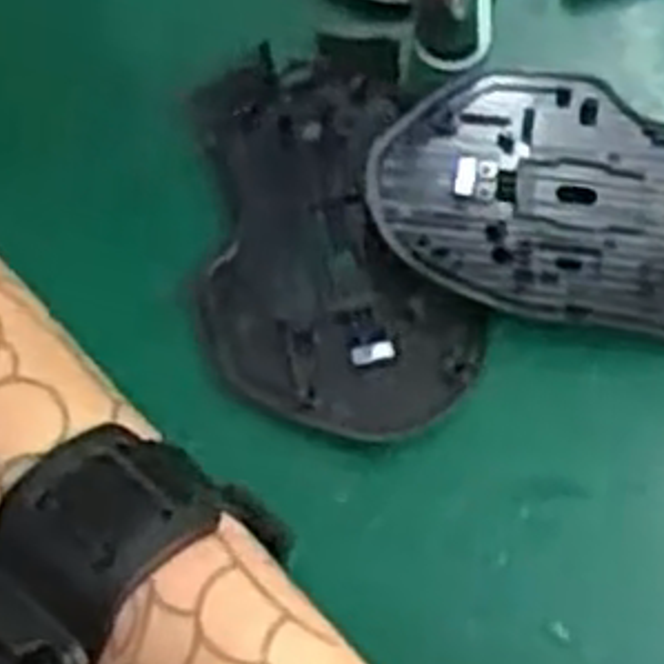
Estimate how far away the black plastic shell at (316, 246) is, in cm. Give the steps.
Opposite edges: (258, 44), (403, 440)
Real span ≈ 11.3 cm
Span in pixels = √((403 − 258)² + (440 − 44)²) = 422 px
Focal length ≈ 1530 px
Depth = focal length × real span ÷ span in pixels = 1530 × 11.3 ÷ 422 = 41.0 cm
